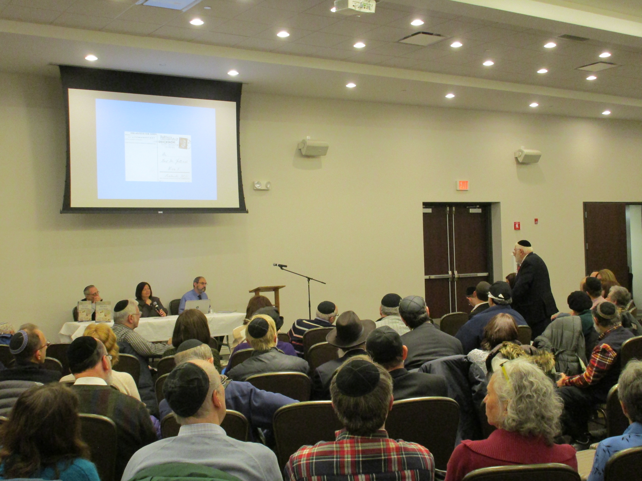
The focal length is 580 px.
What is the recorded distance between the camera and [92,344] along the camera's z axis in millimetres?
2750

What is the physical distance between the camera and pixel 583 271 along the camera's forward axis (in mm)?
10969

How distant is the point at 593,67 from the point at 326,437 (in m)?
7.42

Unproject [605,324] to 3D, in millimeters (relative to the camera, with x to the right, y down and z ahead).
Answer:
(1898, 559, 3871)

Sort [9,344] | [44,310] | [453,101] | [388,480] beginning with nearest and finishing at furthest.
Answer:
1. [388,480]
2. [9,344]
3. [44,310]
4. [453,101]

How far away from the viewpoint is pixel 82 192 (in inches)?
272

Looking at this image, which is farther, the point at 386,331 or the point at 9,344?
the point at 9,344

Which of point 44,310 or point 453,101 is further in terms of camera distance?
point 453,101

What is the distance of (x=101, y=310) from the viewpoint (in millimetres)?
6496

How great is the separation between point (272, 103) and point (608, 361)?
616cm

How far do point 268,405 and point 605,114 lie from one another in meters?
10.4

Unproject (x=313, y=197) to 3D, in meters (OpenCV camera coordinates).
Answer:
(-0.12, -0.65, 8.76)

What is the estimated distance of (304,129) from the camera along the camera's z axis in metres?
8.71

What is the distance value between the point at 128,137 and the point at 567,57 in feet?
18.8

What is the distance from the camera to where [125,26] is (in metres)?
5.97

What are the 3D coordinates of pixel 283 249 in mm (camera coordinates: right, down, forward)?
(-543, 136, 8508)

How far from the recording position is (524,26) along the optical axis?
245 inches

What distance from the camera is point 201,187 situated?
767 centimetres

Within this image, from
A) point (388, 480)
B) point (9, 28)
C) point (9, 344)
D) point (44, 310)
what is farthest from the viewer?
point (44, 310)

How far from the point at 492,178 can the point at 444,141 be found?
119 cm

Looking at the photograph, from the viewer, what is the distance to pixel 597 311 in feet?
12.7

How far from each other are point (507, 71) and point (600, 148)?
4.20m

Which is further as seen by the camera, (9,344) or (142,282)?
(142,282)
